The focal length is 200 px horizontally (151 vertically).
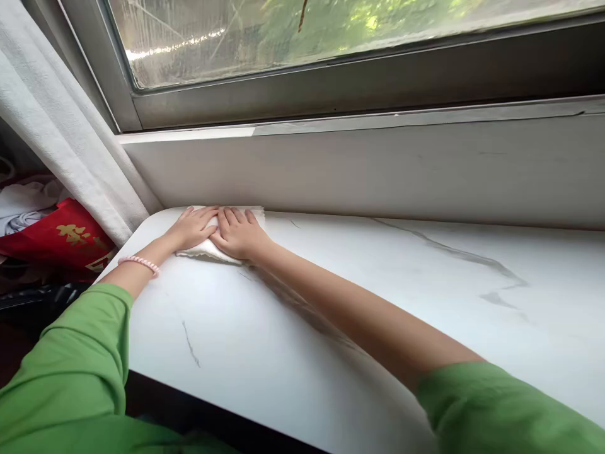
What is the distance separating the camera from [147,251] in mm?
254

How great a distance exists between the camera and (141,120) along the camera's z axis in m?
0.354

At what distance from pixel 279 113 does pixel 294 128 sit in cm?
9.5

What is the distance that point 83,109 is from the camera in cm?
20.7

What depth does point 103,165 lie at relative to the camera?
0.832ft

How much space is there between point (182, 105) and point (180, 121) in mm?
39

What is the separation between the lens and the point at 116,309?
0.507 feet

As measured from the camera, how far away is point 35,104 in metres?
0.136

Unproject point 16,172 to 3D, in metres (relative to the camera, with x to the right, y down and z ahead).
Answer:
(-0.556, -0.171, 0.203)

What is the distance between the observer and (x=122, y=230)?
0.320 meters

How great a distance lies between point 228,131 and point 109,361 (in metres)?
0.446

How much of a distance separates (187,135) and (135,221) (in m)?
0.260

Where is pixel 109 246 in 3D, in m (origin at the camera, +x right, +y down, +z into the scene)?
(-0.393, 0.058, 0.329)

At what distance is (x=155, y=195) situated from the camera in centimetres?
40.6

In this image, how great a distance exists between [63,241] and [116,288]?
218 mm

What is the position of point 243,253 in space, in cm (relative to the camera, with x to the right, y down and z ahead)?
(-7.7, 5.5, 32.9)

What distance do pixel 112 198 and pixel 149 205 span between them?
11.4 centimetres

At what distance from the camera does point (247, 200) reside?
1.431ft
